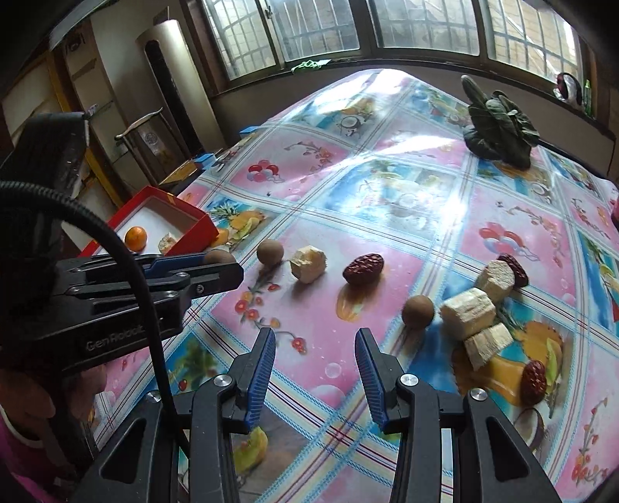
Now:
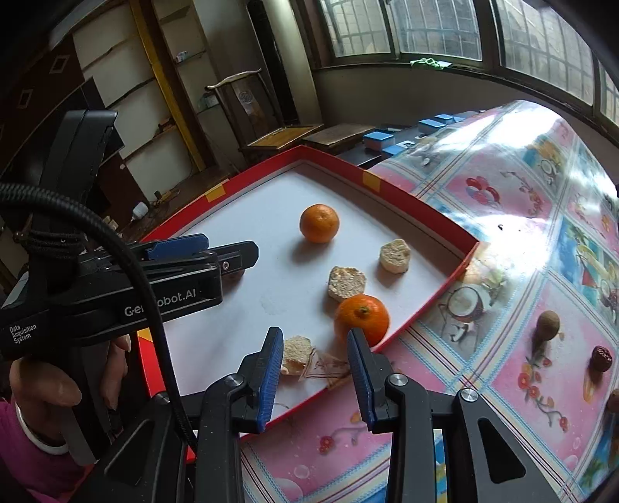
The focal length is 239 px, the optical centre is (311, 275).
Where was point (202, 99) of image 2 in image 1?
[116, 148]
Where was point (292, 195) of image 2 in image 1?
[138, 224]
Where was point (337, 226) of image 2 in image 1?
[142, 237]
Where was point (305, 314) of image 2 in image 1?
hidden
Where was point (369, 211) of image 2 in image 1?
[171, 220]
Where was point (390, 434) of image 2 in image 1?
[148, 352]
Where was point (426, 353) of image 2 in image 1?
hidden
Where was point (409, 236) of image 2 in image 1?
[186, 228]
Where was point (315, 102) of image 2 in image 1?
[216, 128]
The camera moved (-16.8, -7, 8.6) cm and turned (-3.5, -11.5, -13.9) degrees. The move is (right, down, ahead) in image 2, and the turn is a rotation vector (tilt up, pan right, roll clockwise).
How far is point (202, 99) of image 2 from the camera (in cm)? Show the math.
Same point in image 1: (116, 148)
Lens distortion: too large to triangulate
Depth by eye ≈ 126.1 cm
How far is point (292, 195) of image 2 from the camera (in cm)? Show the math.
Same point in image 1: (138, 224)
Lens distortion: too large to triangulate
Depth by eye ≈ 26.8 cm
